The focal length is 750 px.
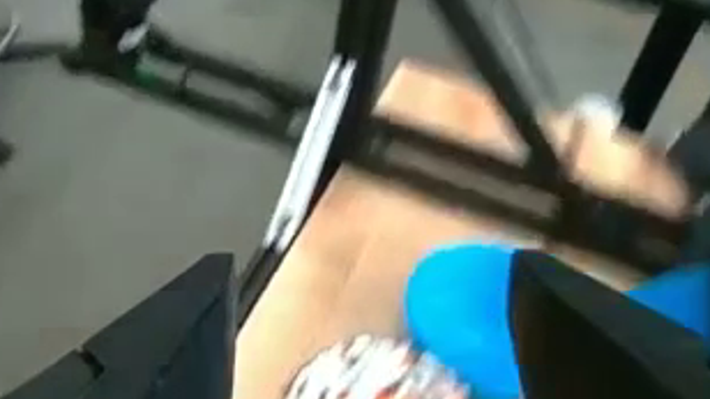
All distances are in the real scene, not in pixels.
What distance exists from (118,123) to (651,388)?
1958 mm

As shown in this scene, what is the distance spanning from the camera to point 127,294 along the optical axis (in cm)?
154.2

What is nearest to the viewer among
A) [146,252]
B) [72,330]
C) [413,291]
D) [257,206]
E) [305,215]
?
[413,291]

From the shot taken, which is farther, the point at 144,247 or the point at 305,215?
the point at 144,247

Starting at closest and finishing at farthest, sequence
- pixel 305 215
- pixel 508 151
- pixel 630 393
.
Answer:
pixel 630 393, pixel 305 215, pixel 508 151

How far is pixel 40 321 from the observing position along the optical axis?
4.818 feet

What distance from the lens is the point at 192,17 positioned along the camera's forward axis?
2.22 m

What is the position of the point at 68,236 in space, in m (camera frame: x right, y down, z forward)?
(-0.637, 0.081, 1.627)

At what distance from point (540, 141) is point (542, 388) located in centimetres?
52.5

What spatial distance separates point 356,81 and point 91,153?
4.503 ft

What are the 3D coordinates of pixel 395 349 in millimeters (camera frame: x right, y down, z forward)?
(25, 94, 485)

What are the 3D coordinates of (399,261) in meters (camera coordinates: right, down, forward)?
(0.035, 0.049, 0.605)

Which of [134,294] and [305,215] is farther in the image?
[134,294]

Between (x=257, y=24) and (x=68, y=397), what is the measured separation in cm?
225.5

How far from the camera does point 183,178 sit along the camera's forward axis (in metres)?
1.80

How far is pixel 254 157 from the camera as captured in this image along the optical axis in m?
1.89

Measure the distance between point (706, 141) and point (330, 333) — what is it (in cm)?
34.6

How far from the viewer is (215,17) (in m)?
2.23

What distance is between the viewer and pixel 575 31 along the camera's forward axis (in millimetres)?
2461

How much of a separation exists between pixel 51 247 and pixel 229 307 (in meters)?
1.64

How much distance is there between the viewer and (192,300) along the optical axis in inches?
3.43

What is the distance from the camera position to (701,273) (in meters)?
0.30

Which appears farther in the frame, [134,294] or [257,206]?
[257,206]
